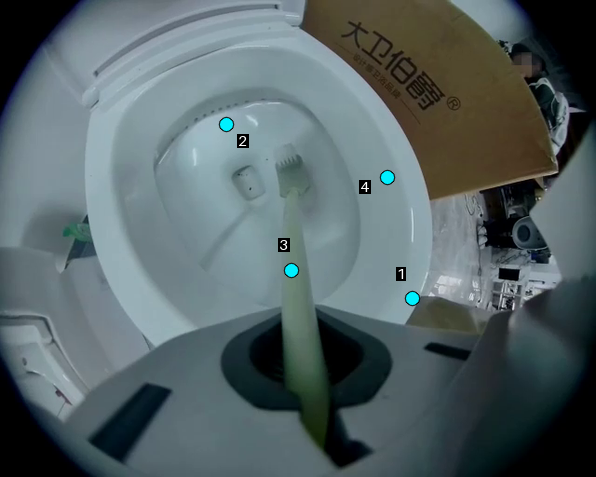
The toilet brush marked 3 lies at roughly 10.8 cm from the camera.
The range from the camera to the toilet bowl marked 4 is 12.6 cm.
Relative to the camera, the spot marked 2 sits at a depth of 21.3 cm.
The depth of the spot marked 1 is 11.3 cm.
